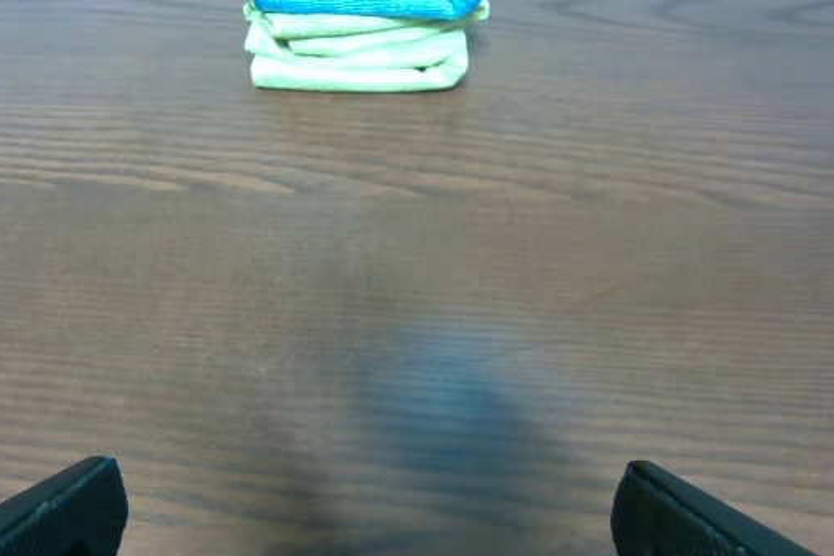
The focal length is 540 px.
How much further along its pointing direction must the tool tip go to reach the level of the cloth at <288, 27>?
31.3 cm
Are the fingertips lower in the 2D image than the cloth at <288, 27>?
yes
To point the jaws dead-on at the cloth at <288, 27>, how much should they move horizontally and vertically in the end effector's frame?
4.9 cm left, 7.8 cm up
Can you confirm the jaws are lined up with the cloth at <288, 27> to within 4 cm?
no
